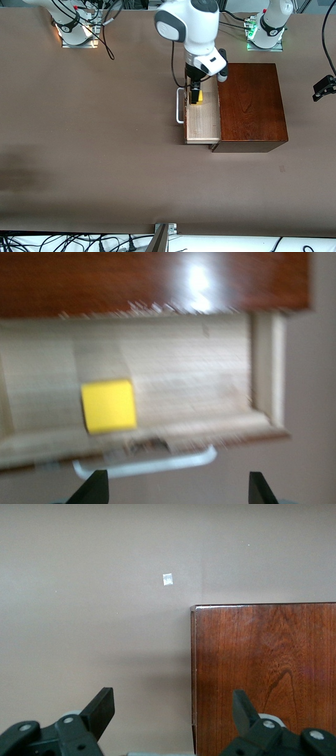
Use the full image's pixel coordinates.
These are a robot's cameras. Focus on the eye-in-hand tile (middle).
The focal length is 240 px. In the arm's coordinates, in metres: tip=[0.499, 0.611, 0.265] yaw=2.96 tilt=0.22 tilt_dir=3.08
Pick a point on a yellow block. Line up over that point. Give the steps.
Yellow block: pixel (108, 407)
Going straight down, the gripper lands at: (165, 437)
Gap right in the image ~ -0.061 m
Gap up in the image ~ 0.033 m
Image right, in the arm's axes = (cos(yaw), sin(yaw)) = (cos(2.96), sin(2.96)) = (-0.984, 0.181)
Image up, in the arm's axes = (-sin(yaw), cos(yaw)) = (-0.181, -0.984)
Move = gap right * image right + gap up * image up = -0.061 * (-0.984, 0.181) + 0.033 * (-0.181, -0.984) = (0.054, -0.044) m
Target = tip + move = (0.499, 0.611) + (0.054, -0.044) = (0.553, 0.567) m
Length of the move = sqrt(0.054**2 + (-0.044)**2) = 0.070 m
Already lined up (within 0.02 m)? 0.070 >= 0.02, so no
